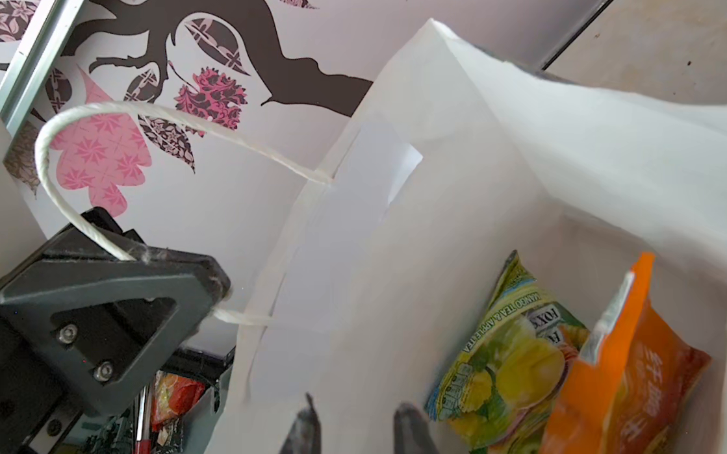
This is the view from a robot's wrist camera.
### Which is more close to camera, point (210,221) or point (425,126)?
Closer: point (425,126)

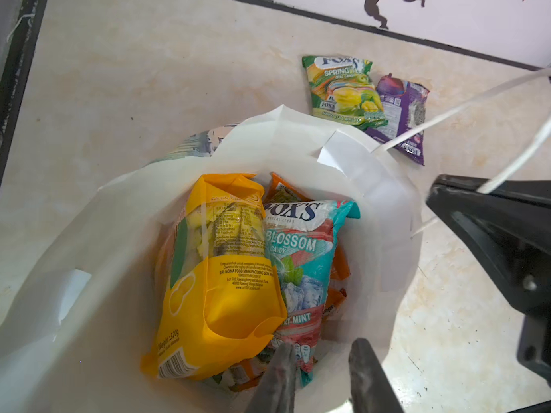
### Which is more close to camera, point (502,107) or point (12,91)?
Closer: point (12,91)

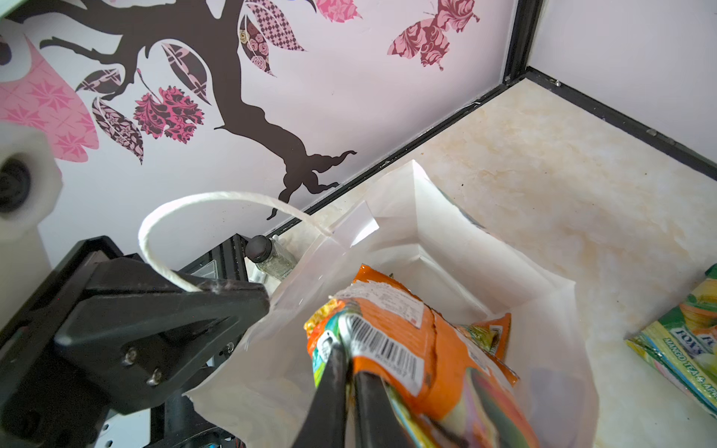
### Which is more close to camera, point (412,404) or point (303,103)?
Closer: point (412,404)

